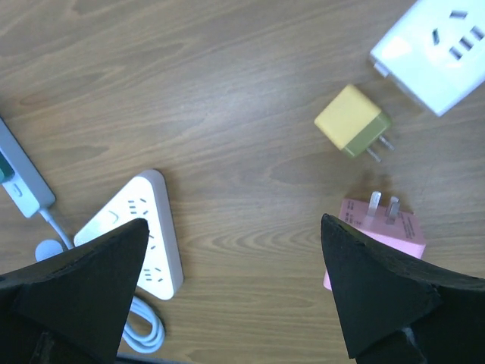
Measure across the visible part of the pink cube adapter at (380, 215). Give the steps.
True size ≈ 6.8 cm
Opposite edges: (346, 198), (423, 237)
Size in pixels = √((423 − 346)² + (237 − 198)²) = 86 px
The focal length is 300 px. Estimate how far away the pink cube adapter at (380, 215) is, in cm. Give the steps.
Depth = focal length × true size ÷ size in pixels = 300 × 6.8 ÷ 86 = 23.7 cm
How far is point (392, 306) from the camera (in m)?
0.077
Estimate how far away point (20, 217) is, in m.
0.464
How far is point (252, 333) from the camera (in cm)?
35.7
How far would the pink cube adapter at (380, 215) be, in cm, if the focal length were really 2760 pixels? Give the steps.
Depth = focal length × true size ÷ size in pixels = 2760 × 6.8 ÷ 86 = 218.2 cm
